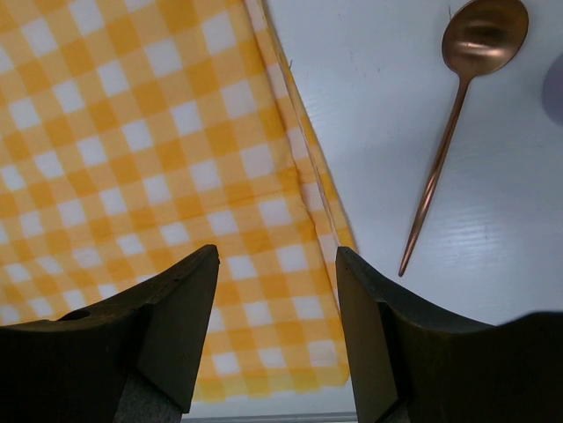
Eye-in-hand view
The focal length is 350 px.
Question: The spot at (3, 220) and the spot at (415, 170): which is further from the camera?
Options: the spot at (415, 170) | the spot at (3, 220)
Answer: the spot at (3, 220)

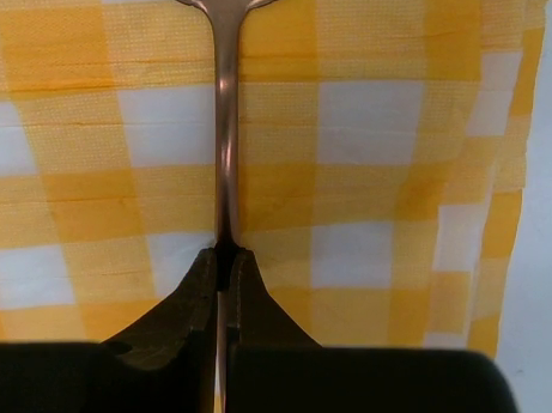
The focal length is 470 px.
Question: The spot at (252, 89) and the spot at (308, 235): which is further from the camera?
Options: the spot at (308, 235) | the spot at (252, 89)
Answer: the spot at (308, 235)

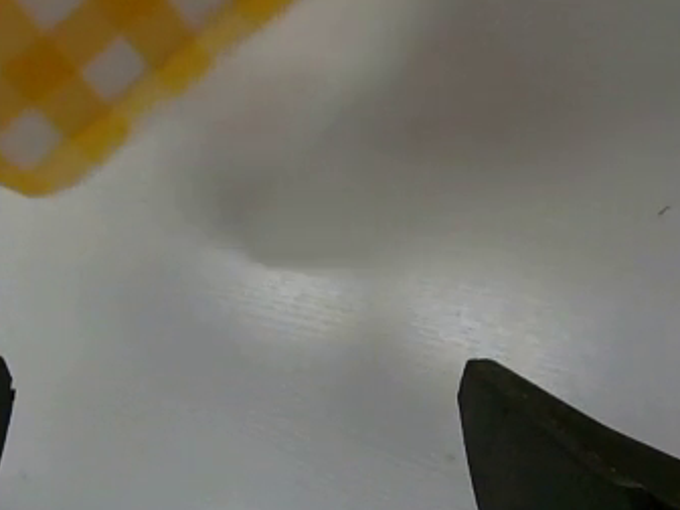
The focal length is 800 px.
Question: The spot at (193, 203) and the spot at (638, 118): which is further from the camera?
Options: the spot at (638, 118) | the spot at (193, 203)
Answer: the spot at (193, 203)

